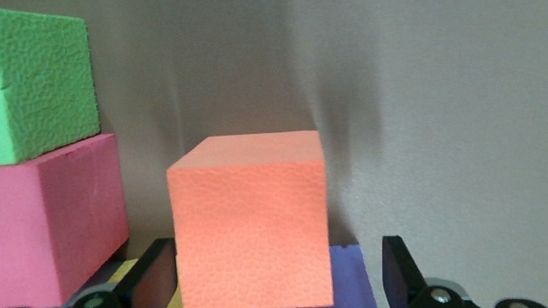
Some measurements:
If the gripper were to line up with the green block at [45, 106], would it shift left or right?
Left.
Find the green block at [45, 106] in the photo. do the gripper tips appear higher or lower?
Lower.
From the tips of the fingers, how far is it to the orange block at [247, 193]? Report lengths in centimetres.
4.4 cm.
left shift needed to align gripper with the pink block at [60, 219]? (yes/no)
Yes.
